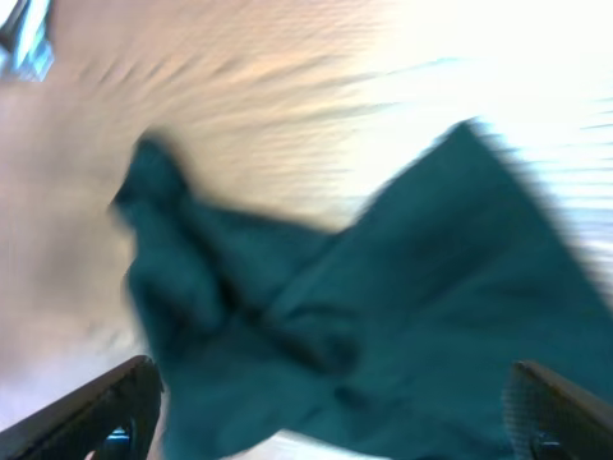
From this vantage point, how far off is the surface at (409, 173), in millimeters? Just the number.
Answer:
302
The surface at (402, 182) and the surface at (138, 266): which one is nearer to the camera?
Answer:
surface at (402, 182)
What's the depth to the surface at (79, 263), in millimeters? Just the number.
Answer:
476
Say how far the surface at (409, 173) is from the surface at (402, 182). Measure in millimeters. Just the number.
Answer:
8
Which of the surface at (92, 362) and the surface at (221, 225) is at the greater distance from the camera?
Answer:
surface at (92, 362)
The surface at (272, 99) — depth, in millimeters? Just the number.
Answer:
343
